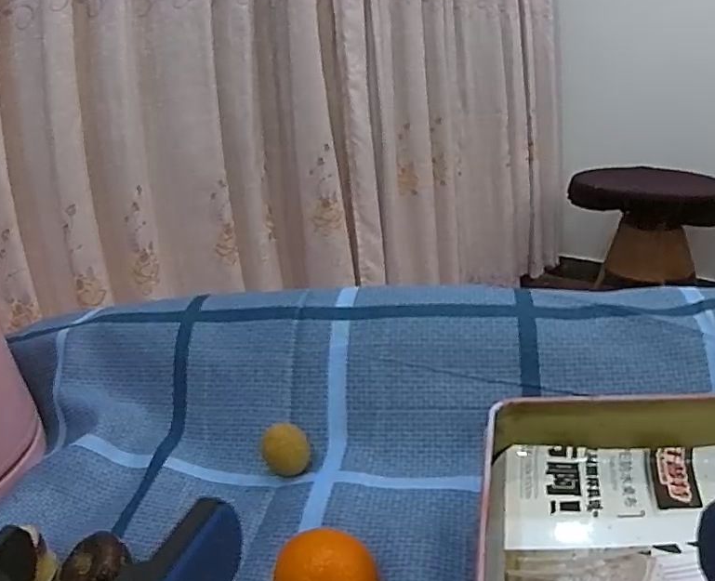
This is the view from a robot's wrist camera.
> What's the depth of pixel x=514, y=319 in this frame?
Approximately 12.1 inches
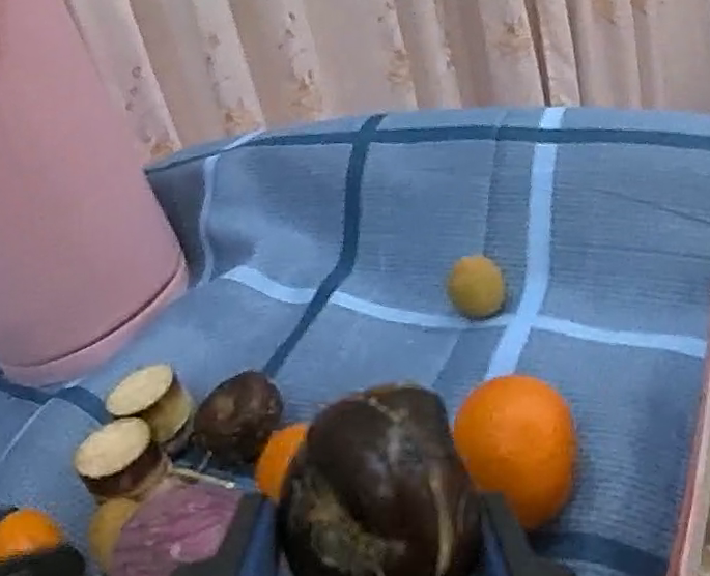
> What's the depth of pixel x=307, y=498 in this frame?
Approximately 4.1 inches
